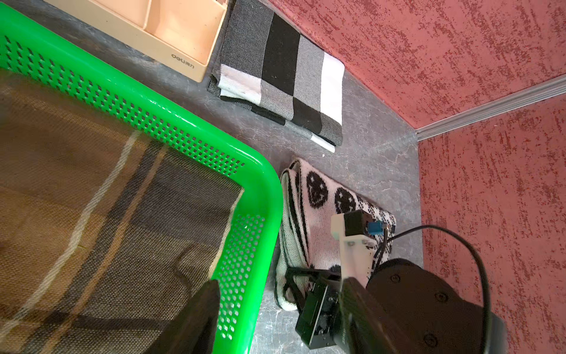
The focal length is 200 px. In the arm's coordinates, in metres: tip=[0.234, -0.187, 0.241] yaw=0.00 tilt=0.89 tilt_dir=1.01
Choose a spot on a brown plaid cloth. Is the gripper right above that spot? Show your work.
Brown plaid cloth: at (116, 214)
Where the gripper would land: (196, 251)
Error right in the image: about -0.087 m
Error up in the image: about 0.040 m
Image right, in the arm's axes = (cos(yaw), sin(yaw)) = (cos(0.00), sin(0.00)) = (1.000, 0.000)
Image up, in the arm's axes = (-sin(yaw), cos(yaw)) = (0.000, 1.000)
Move = error right * image right + error up * image up = -0.087 * (1.000, 0.000) + 0.040 * (0.000, 1.000) = (-0.087, 0.040) m
Target = tip + move = (0.234, -0.187) + (-0.087, 0.040) = (0.147, -0.147) m
Length of the move = sqrt((-0.087)^2 + 0.040^2) = 0.096 m
Lined up (within 0.02 m)? 0.096 >= 0.02, so no
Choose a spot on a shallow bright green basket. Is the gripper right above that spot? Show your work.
Shallow bright green basket: at (97, 79)
Where the gripper would land: (196, 251)
Error right in the image: about -0.115 m
Error up in the image: about 0.155 m
Image right, in the arm's axes = (cos(yaw), sin(yaw)) = (cos(0.00), sin(0.00)) = (1.000, 0.000)
Image up, in the arm's axes = (-sin(yaw), cos(yaw)) = (0.000, 1.000)
Move = error right * image right + error up * image up = -0.115 * (1.000, 0.000) + 0.155 * (0.000, 1.000) = (-0.115, 0.155) m
Target = tip + move = (0.234, -0.187) + (-0.115, 0.155) = (0.119, -0.032) m
Length of the move = sqrt((-0.115)^2 + 0.155^2) = 0.193 m
Lined up (within 0.02 m)? 0.193 >= 0.02, so no
